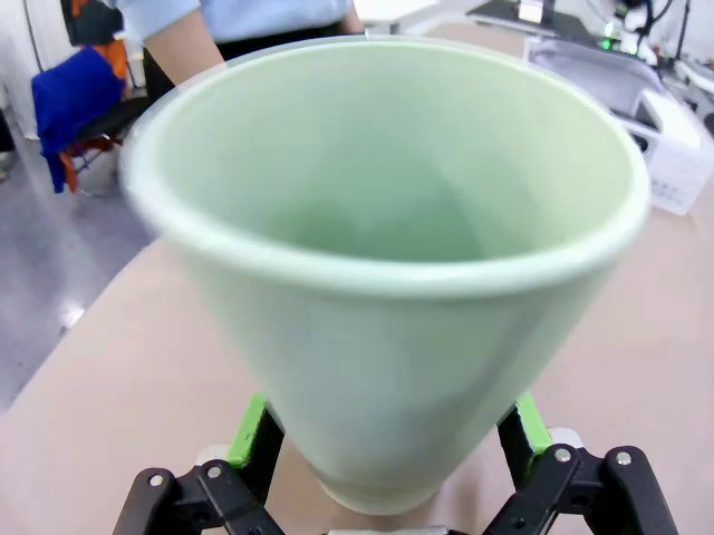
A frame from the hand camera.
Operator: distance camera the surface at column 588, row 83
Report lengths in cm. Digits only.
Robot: 42.0
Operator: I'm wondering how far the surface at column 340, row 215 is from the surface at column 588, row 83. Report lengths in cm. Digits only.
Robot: 49.3
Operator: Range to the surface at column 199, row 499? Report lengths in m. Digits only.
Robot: 0.088
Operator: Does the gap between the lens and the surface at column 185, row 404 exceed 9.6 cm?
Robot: Yes
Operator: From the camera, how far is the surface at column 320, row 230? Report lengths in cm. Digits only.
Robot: 10.5
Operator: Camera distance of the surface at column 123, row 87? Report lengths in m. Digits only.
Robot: 1.718
